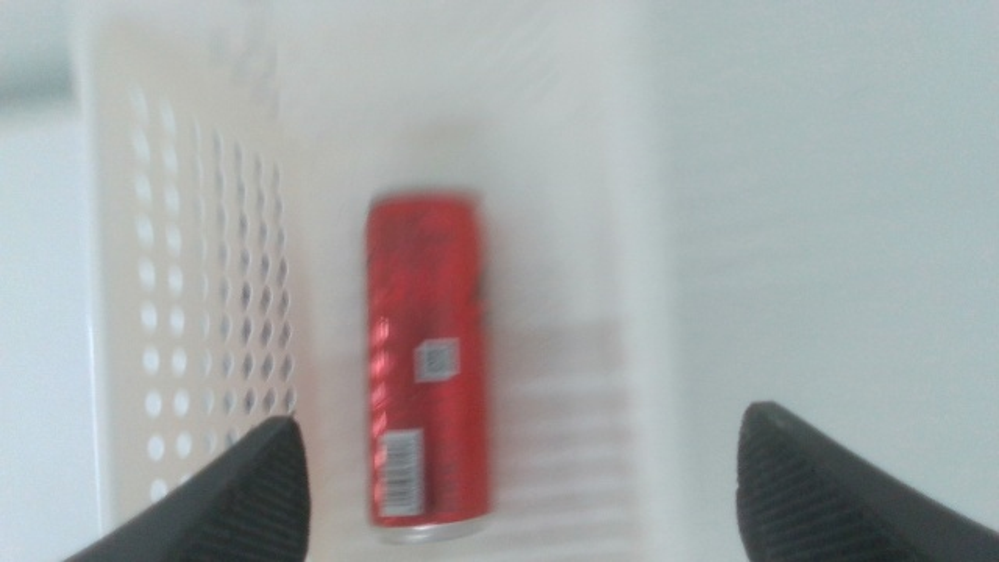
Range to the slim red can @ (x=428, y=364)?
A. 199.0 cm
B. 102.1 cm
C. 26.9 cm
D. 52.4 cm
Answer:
C
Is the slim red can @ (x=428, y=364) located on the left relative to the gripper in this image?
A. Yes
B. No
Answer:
A
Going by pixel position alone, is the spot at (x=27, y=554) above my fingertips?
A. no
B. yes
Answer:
A
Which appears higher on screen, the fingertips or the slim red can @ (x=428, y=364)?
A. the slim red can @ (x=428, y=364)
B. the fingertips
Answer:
A
